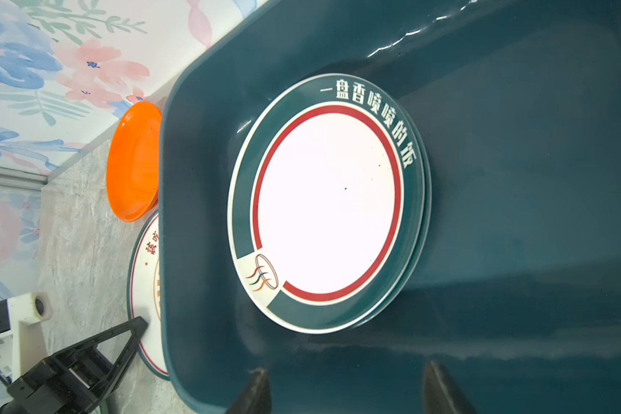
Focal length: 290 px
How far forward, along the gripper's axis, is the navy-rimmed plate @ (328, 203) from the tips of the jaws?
about 14.2 cm
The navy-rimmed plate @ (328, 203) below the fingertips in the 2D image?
no
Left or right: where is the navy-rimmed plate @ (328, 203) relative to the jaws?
left
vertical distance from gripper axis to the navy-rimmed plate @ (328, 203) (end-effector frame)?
up: 0.3 cm
